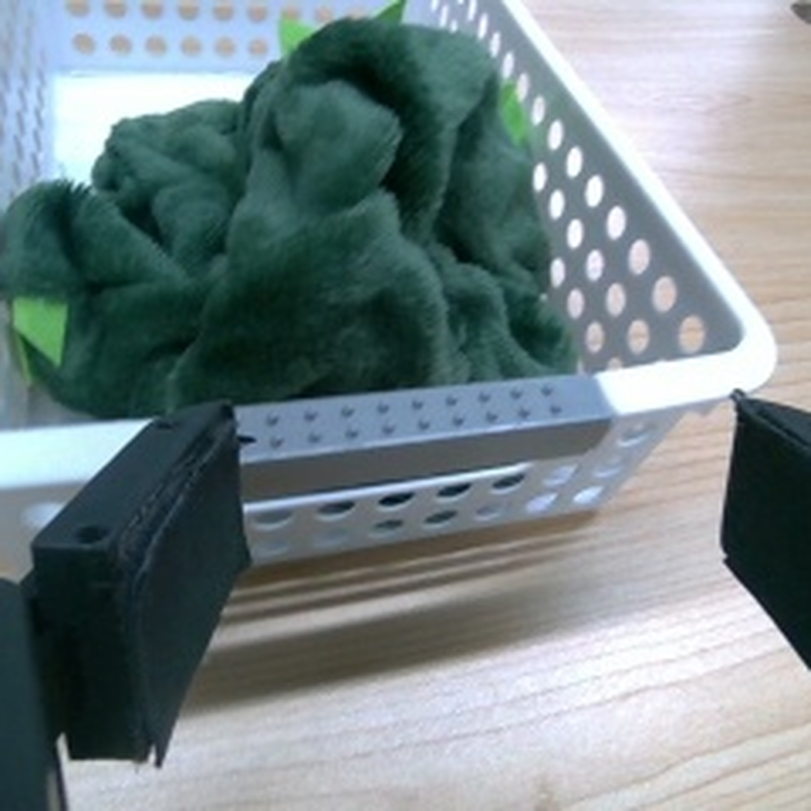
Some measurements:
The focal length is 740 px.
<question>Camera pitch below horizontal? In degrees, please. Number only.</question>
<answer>51</answer>
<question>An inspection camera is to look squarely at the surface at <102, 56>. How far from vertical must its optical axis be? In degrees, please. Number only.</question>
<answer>84</answer>
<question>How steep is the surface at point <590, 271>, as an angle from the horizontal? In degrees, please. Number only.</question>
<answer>86</answer>
